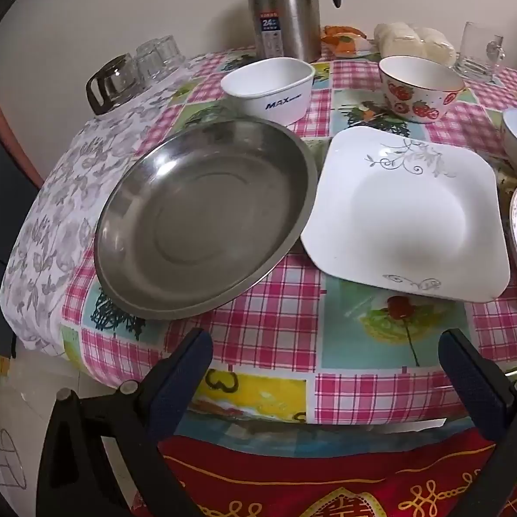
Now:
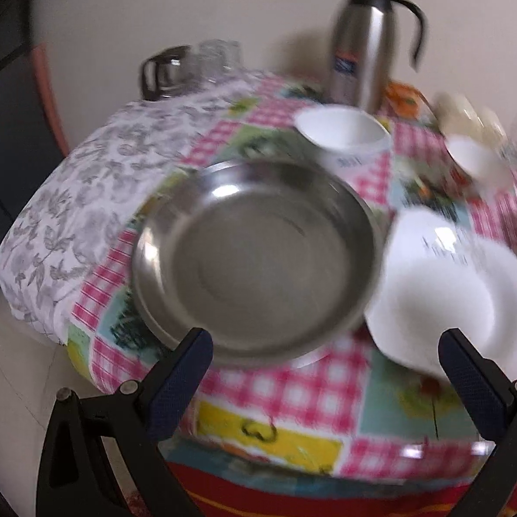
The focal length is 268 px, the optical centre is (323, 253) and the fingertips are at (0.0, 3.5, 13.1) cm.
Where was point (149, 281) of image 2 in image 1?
[112, 263]
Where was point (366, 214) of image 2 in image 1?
[296, 143]
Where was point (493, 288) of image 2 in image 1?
[458, 191]
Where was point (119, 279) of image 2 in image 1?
[93, 272]
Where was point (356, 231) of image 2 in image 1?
[290, 162]
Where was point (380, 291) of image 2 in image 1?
[319, 212]
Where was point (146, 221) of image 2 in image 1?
[104, 213]
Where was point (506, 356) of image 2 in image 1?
[486, 258]
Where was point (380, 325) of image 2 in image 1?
[329, 248]
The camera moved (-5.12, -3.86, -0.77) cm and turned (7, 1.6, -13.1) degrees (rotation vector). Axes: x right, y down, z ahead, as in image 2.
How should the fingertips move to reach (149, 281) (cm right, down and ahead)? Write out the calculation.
In image 1: (112, 263)
Lens distortion: too large to triangulate
Estimated depth ≈ 19.6 cm
Right of the camera ≈ -15.2 cm
Down from the camera ≈ 2.4 cm
From the fingertips = (right, down, depth) - fingertips = (-15.2, 2.4, 19.6) - (0.0, 3.5, 13.1) = (-15.2, -1.1, 6.5) cm
Between the fingers? no
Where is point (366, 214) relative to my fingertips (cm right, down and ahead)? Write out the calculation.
In image 1: (296, 143)
Lens distortion: small
Corrected for the turn = (296, 143) rotated by (-7, -1.6, 13.1) degrees = (311, 175)
Disparity in x = 311 - 366 = -55 px
Pixels from centre = 311 - 323 = -12 px
Depth = (focal length × move right - pixels from centre × move ahead) / disparity = (268 × (-5.12) - (-12) × (-0.77)) / (-55) = (-1372.16 - 9.24) / (-55) = -1381.4 / (-55) = 25.1 cm
Right of the camera ≈ 4.1 cm
Down from the camera ≈ -3.8 cm
From the fingertips = (right, down, depth) - fingertips = (4.1, -3.8, 25.1) - (0.0, 3.5, 13.1) = (4.1, -7.3, 12.0) cm
Between the fingers? no
